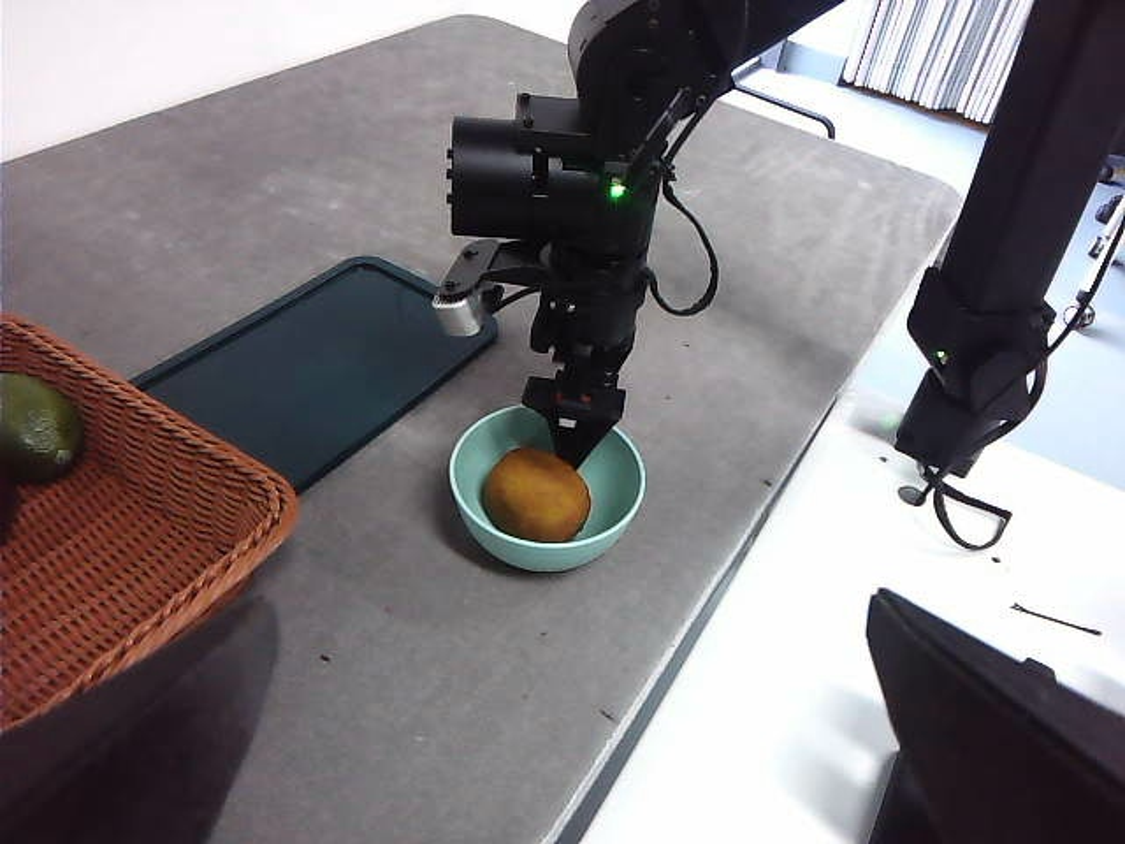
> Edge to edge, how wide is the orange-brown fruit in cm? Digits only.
6.7
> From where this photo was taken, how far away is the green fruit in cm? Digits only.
46.5
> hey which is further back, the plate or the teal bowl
plate
